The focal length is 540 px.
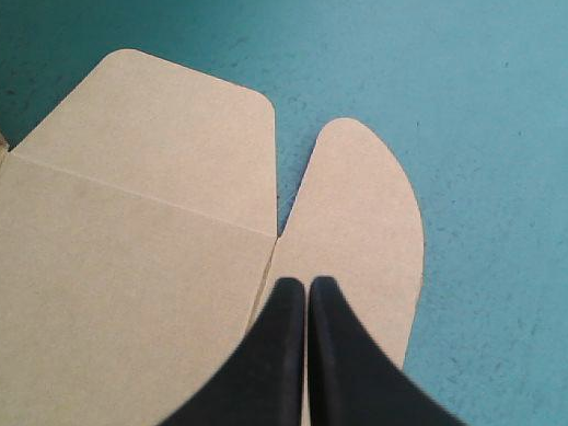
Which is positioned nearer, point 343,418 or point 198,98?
point 343,418

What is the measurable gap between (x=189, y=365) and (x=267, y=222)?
0.102 metres

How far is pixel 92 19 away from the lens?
1.282 feet

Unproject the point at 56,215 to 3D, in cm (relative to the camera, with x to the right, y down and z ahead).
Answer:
(-14.9, 0.1, 36.1)

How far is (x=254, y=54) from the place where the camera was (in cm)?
39.4

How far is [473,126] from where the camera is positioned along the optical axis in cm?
39.4

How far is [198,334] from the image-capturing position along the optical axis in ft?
1.158

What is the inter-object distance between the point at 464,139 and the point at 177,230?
215mm

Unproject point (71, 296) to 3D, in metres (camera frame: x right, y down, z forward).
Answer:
(-0.134, 0.052, 0.351)

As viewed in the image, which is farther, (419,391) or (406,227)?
(406,227)

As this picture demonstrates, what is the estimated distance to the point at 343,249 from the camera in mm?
370

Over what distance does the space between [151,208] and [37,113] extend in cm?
10.4

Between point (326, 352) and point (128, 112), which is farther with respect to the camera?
point (128, 112)

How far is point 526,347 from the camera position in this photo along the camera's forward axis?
1.200ft

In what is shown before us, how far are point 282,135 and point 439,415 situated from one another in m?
0.323

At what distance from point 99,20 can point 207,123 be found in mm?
111

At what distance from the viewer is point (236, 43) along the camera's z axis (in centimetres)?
39.5

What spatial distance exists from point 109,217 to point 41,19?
0.156 metres

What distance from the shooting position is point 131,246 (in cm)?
36.1

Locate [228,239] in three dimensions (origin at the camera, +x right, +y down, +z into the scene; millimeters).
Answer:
(-37, 17, 366)

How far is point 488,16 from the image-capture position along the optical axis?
413 millimetres
